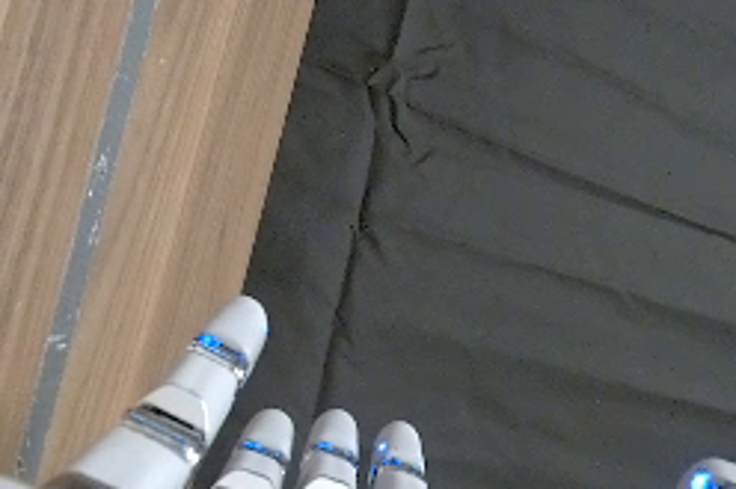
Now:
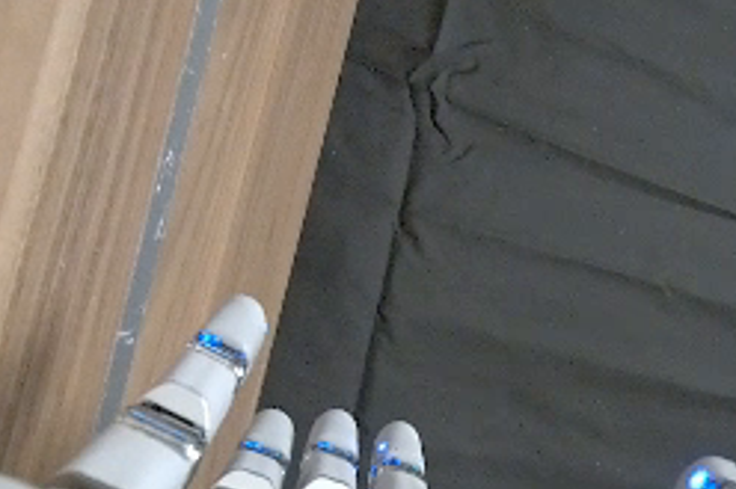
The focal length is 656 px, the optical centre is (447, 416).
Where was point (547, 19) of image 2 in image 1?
[506, 26]
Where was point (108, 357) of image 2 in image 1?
[37, 362]
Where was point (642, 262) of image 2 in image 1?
[600, 267]
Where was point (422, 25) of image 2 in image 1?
[382, 30]
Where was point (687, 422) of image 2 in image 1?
[645, 425]
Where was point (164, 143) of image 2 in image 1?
[96, 149]
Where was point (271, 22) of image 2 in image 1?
[215, 27]
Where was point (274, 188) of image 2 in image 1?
[224, 191]
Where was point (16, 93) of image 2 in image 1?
out of view
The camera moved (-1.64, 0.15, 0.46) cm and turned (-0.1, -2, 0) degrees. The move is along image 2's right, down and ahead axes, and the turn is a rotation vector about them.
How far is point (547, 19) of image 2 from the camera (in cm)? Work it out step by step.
In image 1: (506, 26)
Lens distortion: small, but non-square pixels can throw off triangulation
Depth by eye ≈ 63.0 cm
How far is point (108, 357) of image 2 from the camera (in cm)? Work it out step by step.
In image 1: (37, 362)
Lens distortion: small
Corrected for the turn = (37, 362) rotated by (0.1, 2, 0) degrees = (68, 362)
Disparity in x = 68 - 108 = -40 px
Pixels from centre = 68 - 447 = -379 px
Depth = (focal length × move right - pixels from centre × move ahead) / disparity = (656 × (-1.64) - (-379) × 0.46) / (-40) = (-1075.84 - (-174.34)) / (-40) = -901.5 / (-40) = 22.5 cm
